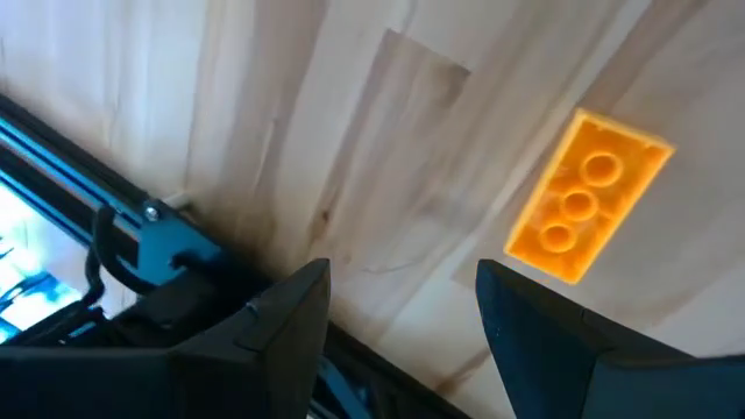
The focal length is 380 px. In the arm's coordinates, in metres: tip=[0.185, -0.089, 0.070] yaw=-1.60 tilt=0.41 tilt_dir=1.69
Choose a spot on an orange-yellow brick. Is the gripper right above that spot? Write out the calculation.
Orange-yellow brick: at (589, 199)
Spot straight below the gripper: (467, 187)
Error right in the picture ~ 0.050 m
Error up in the picture ~ 0.008 m (measured parallel to the ground, though from here the point appears below the landing spot)
Picture right, in the arm's axes = (cos(yaw), sin(yaw)) = (cos(-1.60), sin(-1.60)) = (-0.029, -1.000)
Picture up, in the arm's axes = (-sin(yaw), cos(yaw)) = (1.000, -0.029)
Move = error right * picture right + error up * picture up = 0.050 * (-0.029, -1.000) + 0.008 * (1.000, -0.029) = (0.007, -0.050) m
Goal = tip + move = (0.185, -0.089) + (0.007, -0.050) = (0.192, -0.139) m
Distance to move = sqrt(0.007**2 + (-0.050)**2) = 0.050 m
Lined up (within 0.02 m)? 0.050 >= 0.02, so no
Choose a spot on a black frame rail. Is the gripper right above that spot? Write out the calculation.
Black frame rail: at (128, 221)
Spot straight below the gripper: (467, 187)
Error right in the picture ~ -0.233 m
Error up in the picture ~ -0.051 m
Picture right, in the arm's axes = (cos(yaw), sin(yaw)) = (cos(-1.60), sin(-1.60)) = (-0.029, -1.000)
Picture up, in the arm's axes = (-sin(yaw), cos(yaw)) = (1.000, -0.029)
Move = error right * picture right + error up * picture up = -0.233 * (-0.029, -1.000) + (-0.051) * (1.000, -0.029) = (-0.044, 0.234) m
Goal = tip + move = (0.185, -0.089) + (-0.044, 0.234) = (0.141, 0.145) m
Distance to move = sqrt((-0.044)**2 + 0.234**2) = 0.238 m
Lined up (within 0.02 m)? 0.238 >= 0.02, so no
